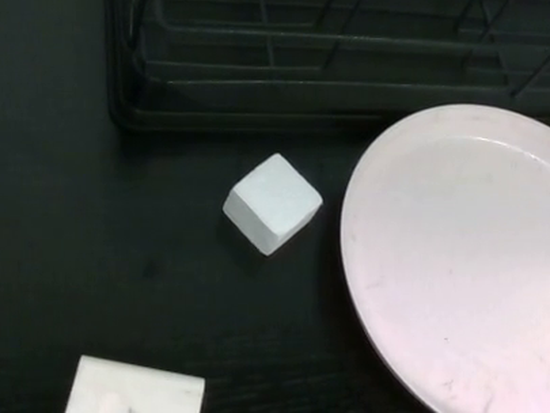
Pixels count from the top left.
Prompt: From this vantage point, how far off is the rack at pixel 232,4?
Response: It's roughly 50.7 centimetres from the lens.

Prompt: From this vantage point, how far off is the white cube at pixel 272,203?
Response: It's roughly 41.0 centimetres from the lens.

